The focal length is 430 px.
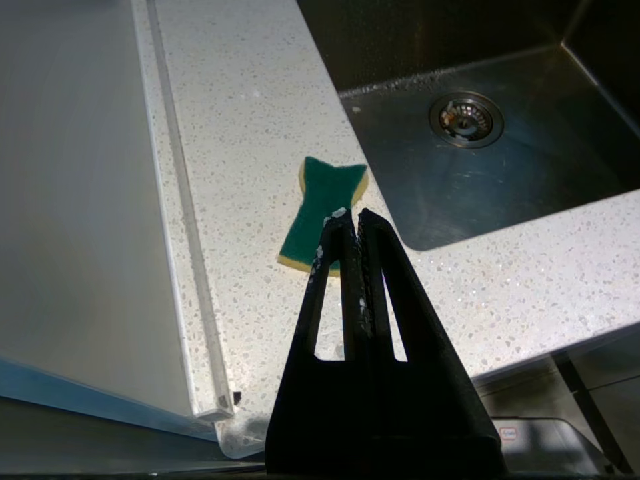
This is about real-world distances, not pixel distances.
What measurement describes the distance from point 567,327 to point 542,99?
547 millimetres

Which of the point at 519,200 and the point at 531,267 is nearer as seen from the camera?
the point at 531,267

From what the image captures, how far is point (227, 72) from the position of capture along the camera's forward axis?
44.1cm

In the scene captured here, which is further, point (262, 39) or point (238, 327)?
point (262, 39)

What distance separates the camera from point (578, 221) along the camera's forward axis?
0.359 meters

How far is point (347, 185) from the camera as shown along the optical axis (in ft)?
1.180

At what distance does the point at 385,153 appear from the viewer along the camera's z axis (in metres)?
0.683

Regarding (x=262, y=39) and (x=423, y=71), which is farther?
(x=423, y=71)

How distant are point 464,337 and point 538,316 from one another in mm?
59

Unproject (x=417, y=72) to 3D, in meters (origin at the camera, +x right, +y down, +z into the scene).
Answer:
(0.162, -0.281, 0.730)

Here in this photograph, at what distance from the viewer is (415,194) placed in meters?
0.647

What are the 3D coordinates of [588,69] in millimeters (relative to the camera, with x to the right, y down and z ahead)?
(457, -292, 742)

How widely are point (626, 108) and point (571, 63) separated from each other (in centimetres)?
13.2

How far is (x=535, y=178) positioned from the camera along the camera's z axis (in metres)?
0.657

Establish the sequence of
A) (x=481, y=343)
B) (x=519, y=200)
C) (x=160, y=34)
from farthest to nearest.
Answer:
(x=519, y=200) > (x=160, y=34) > (x=481, y=343)

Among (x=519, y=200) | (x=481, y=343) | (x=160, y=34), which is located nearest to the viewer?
(x=481, y=343)

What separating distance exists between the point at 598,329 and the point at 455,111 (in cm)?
49.5

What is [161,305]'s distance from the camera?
9.88 inches

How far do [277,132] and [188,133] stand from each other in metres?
0.082

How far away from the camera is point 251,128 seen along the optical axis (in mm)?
409

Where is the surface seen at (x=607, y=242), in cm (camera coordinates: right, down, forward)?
(23.1, 0.2, 34.8)

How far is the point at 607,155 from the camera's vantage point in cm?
66.7

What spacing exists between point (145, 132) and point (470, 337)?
28.2cm
